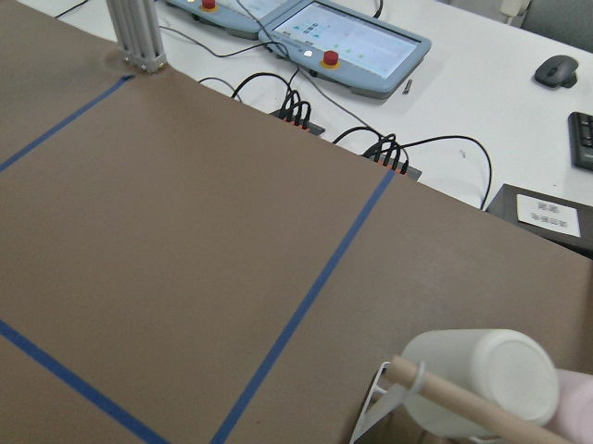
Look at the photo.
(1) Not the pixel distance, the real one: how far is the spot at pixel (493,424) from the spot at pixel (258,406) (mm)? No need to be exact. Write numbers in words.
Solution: two hundred seventeen millimetres
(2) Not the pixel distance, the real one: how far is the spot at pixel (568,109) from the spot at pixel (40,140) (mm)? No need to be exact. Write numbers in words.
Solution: nine hundred two millimetres
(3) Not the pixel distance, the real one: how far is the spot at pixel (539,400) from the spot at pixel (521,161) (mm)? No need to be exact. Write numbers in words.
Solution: five hundred eighty-four millimetres
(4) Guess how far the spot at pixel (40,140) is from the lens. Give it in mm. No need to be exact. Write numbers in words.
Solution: five hundred forty-four millimetres
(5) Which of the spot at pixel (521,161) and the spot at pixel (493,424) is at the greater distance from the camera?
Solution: the spot at pixel (521,161)
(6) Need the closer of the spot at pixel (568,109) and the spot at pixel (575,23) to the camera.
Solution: the spot at pixel (568,109)
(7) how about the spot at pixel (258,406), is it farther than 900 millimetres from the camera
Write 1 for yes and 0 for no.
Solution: 0
